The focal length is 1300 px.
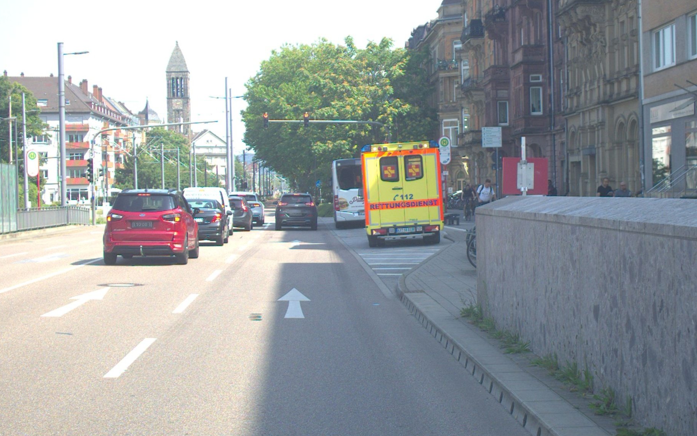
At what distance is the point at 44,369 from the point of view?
11414 millimetres

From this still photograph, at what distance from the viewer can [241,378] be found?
35.9ft

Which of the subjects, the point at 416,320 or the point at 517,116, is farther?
the point at 517,116

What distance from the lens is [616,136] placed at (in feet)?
178

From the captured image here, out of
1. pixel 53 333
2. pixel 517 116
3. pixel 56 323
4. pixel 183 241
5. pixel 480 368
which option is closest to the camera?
pixel 480 368

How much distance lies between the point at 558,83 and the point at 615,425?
59.8m

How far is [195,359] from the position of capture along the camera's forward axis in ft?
40.0

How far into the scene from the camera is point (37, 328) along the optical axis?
48.8 feet

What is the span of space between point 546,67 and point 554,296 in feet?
189

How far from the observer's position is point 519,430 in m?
8.70

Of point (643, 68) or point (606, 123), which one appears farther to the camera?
point (606, 123)

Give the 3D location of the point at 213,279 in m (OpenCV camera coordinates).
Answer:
(-2.40, 1.08, 23.11)

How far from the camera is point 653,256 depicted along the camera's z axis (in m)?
7.56

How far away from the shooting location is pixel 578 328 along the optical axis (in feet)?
32.1

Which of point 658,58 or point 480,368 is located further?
point 658,58

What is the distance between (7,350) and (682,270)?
25.6 ft

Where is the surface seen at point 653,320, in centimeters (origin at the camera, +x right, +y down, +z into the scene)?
(180, 60, 769)

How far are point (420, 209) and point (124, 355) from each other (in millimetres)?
22749

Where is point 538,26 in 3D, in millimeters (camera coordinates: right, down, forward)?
(10740, -10737, 73611)

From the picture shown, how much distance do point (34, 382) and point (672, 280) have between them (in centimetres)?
567

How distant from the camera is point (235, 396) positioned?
1006 centimetres

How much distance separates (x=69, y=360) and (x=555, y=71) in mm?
57230

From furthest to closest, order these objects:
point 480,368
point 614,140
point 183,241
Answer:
point 614,140 → point 183,241 → point 480,368
